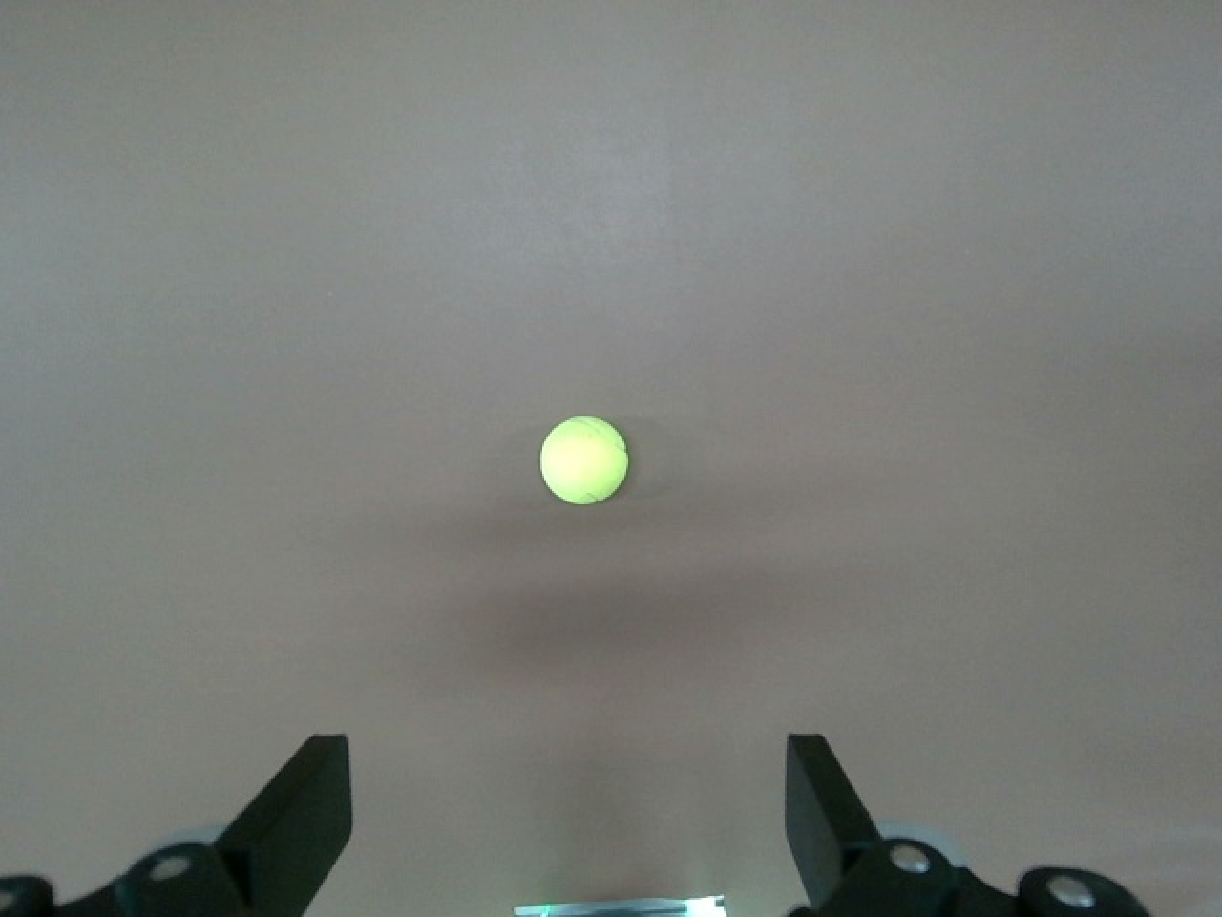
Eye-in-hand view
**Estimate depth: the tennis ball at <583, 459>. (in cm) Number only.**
54.0

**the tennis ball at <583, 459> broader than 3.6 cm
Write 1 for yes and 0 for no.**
1

